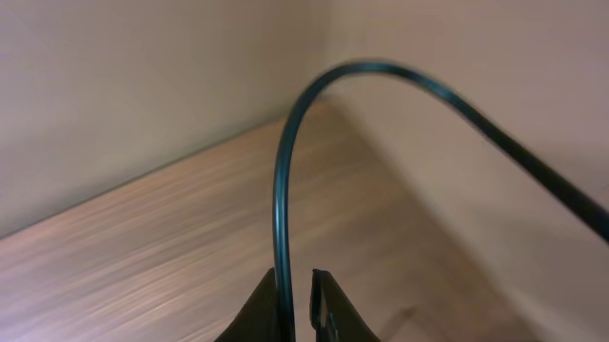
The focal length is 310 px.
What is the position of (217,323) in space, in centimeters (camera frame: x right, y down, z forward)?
(-9.4, 17.1, 34.2)

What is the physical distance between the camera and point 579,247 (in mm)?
259

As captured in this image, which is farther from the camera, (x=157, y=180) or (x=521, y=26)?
(x=157, y=180)

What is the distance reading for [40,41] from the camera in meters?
0.266

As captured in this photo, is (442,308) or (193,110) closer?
(442,308)

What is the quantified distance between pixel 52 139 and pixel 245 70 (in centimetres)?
23.3

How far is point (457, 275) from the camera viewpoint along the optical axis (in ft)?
1.237

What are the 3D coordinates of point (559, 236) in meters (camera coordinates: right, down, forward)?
(0.229, 0.059, 0.271)

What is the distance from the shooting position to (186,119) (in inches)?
16.25

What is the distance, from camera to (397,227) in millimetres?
406

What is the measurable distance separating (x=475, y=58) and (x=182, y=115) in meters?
0.339

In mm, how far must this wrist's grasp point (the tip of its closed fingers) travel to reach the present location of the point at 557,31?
249

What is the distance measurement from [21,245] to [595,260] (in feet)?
1.970

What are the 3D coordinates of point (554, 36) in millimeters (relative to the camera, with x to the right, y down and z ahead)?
(176, -93, 213)

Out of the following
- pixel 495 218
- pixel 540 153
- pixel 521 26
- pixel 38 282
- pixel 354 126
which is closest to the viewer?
pixel 521 26

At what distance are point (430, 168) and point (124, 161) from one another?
0.398 metres

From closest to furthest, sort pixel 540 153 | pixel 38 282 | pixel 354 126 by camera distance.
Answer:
pixel 540 153
pixel 38 282
pixel 354 126

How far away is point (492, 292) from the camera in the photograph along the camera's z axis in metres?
0.368

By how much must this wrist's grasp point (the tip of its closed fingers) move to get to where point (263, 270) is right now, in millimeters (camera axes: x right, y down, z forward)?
(-46, 86, 278)

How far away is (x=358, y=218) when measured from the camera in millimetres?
411

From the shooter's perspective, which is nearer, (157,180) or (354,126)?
(157,180)

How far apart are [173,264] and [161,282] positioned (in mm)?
24

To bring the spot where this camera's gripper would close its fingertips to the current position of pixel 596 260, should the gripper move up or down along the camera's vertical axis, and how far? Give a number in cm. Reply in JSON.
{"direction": "down", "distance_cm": 4.0}

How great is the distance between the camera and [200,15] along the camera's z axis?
0.322 m

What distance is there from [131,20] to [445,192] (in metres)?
0.391

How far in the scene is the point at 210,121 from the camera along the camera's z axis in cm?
43.8

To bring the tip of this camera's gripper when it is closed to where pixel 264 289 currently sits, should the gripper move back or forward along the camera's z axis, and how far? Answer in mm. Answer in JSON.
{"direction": "back", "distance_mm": 18}
